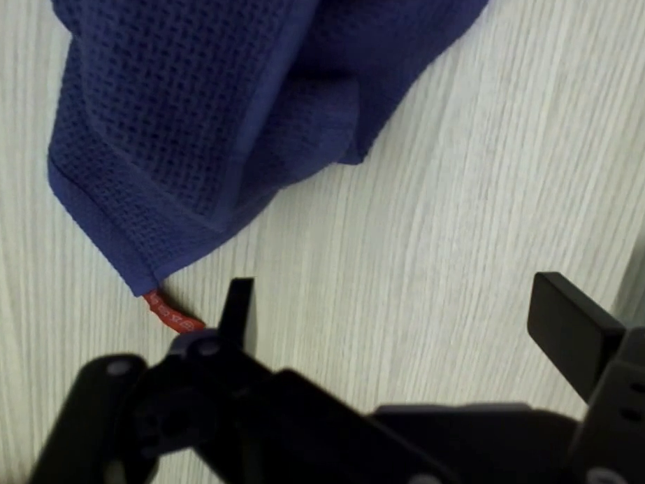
Estimate depth: the red tag at (x=173, y=315). Measure in centimeters. Use a full sentence.
Answer: The z-distance from the camera to the red tag at (x=173, y=315) is 30 cm.
Please tell me the depth of the crumpled dark blue towel at (x=180, y=96) as seen from the camera. Measure in centimeters. Use a full sentence.
Answer: The camera depth at the crumpled dark blue towel at (x=180, y=96) is 18 cm.
Looking at this photo, would you say point (x=80, y=125) is nearer to the camera than point (x=89, y=380)? Yes or no?
Answer: No.
Is point (x=146, y=191) nearer to the camera than point (x=436, y=42), or the other way round? Use a full sentence.
Answer: Of point (x=436, y=42) and point (x=146, y=191), the shallower in depth is point (x=436, y=42).
Estimate the camera's range to point (x=389, y=79). Measure in centimeters. Use a full sentence.
Answer: The camera is separated from point (x=389, y=79) by 24 cm.
Estimate the distance from the camera to point (x=87, y=279). Measure in centimeters. Use a full sentence.
Answer: Point (x=87, y=279) lies at roughly 30 cm from the camera.
Report the depth value at point (x=543, y=122). Measure in centimeters. Use a full sentence.
Answer: Along the camera's viewing axis, point (x=543, y=122) is 26 cm out.
What's the straight distance from the crumpled dark blue towel at (x=180, y=96) over to the red tag at (x=173, y=315), in centimeters? Use a full sentence.
Answer: The red tag at (x=173, y=315) lies at a distance from the crumpled dark blue towel at (x=180, y=96) of about 15 cm.
